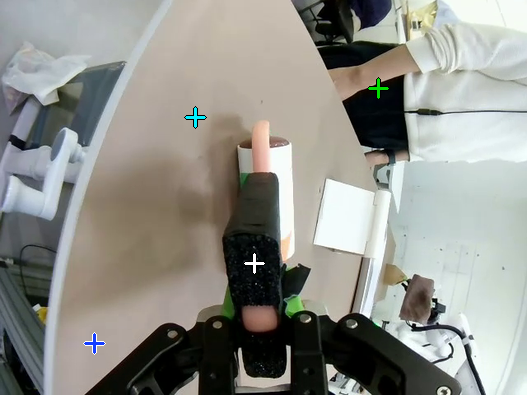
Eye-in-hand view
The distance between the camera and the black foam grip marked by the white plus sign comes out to 10.0 centimeters.
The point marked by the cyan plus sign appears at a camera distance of 19.7 centimeters.
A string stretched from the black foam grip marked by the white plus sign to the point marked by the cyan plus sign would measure 13.7 centimeters.
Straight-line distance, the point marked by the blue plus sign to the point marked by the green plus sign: 79.4 centimeters.
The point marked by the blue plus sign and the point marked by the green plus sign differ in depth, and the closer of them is the point marked by the blue plus sign.
